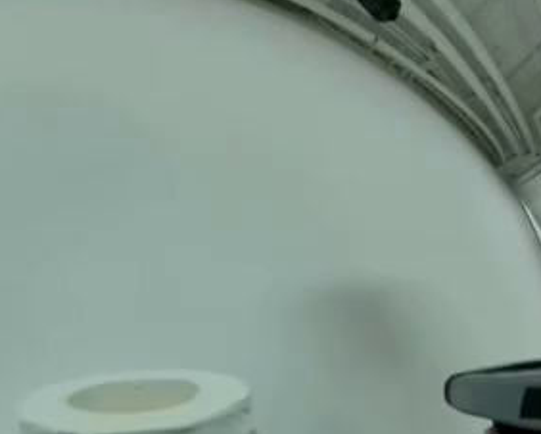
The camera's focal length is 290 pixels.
Along the viewing direction, how far away is the spot at (344,183) in millimetres?
=> 485 mm
I want to know how far the spot at (375,308) is from the camera. Answer in millimetres.
=> 354 mm
What's the distance to the spot at (261,118) from the camera position in millimetres?
=> 470 mm
distance from camera to the spot at (73,325) in millimetres?
=> 151 mm
What's the depth of the spot at (304,415) in this frame in millimetres?
=> 216 mm
Find out if the spot at (396,146) is farther than 600 mm from the camera
=> Yes
Give me the range from the camera to the spot at (267,110). Answer in millimetres.
=> 499 mm
